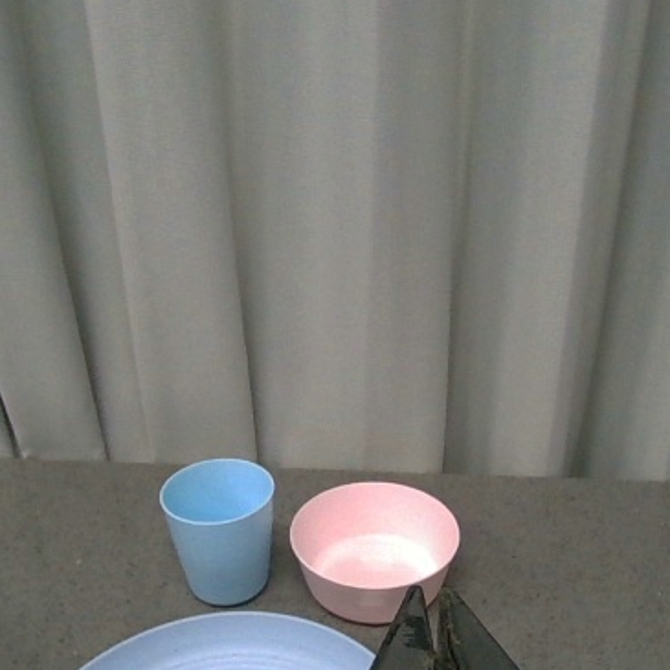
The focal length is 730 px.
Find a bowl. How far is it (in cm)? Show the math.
Location: (369, 540)
Endpoints: (296, 552), (454, 552)
Size in the image = 454 - 296 = 158 px
Real size ≈ 11.4 cm
Depth = focal length · real size / size in the image = 730 · 11.4 / 158 = 52.7 cm
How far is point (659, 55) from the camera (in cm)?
52.0
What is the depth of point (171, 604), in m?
0.523
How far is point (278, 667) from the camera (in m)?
0.453
